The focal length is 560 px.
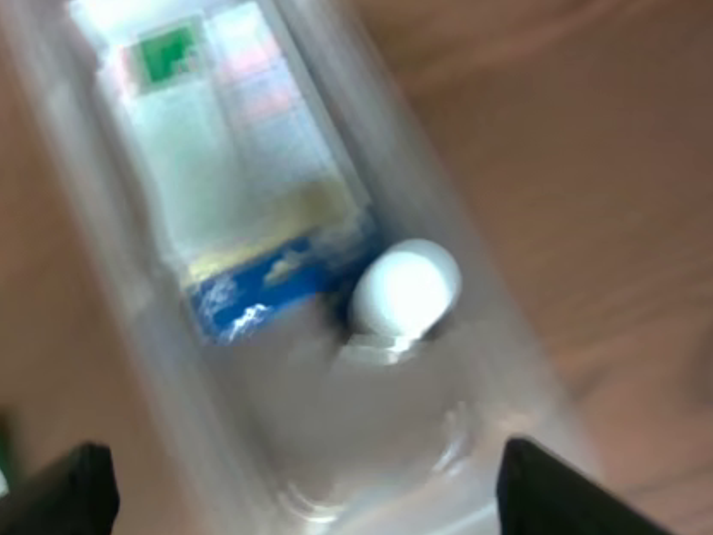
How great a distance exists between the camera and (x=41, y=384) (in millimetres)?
290

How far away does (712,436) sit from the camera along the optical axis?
12.12 inches

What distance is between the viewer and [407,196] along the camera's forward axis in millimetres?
326

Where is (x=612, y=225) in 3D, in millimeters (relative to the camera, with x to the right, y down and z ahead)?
(142, -24, 329)

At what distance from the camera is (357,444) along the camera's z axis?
295 millimetres

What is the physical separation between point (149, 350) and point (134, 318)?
2.1 centimetres

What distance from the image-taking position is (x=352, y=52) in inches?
13.53

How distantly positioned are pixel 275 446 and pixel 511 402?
5.02 inches

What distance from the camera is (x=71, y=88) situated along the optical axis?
0.328 meters

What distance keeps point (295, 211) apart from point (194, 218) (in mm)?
53

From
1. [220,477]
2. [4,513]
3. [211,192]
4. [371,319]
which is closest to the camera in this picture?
[4,513]

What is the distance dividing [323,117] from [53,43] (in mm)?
175

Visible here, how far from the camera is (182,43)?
0.901 ft

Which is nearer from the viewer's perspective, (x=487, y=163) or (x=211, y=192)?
(x=211, y=192)

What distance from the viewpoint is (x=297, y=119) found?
296 mm

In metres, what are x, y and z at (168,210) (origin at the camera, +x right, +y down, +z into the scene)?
(-0.089, -0.027, 0.254)

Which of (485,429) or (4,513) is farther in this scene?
(485,429)

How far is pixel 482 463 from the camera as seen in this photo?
297 mm

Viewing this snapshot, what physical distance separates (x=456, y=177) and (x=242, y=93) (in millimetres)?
130

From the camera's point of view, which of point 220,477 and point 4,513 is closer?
point 4,513

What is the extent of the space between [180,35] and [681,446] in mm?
334

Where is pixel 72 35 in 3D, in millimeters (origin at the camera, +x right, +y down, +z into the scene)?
(-153, -126, 284)

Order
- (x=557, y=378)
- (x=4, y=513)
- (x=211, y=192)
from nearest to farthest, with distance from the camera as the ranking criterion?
(x=4, y=513), (x=211, y=192), (x=557, y=378)
